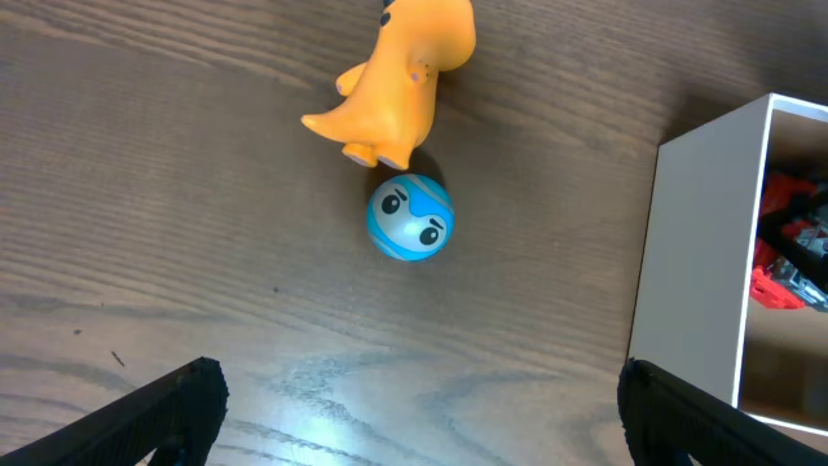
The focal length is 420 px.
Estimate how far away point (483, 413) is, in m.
0.31
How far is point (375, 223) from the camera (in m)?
0.27
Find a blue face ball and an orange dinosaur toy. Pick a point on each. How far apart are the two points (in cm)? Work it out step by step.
Blue face ball: pixel (409, 206), depth ≈ 25.8 cm
Orange dinosaur toy: pixel (381, 122), depth ≈ 26.6 cm
Gap in the image plane ≈ 5.7 cm
Depth gap = 26.6 - 25.8 = 0.8 cm
Total distance = sqrt(gap in the image plane^2 + depth gap^2) = sqrt(5.7^2 + 0.8^2) = 5.8 cm
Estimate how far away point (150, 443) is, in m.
0.07
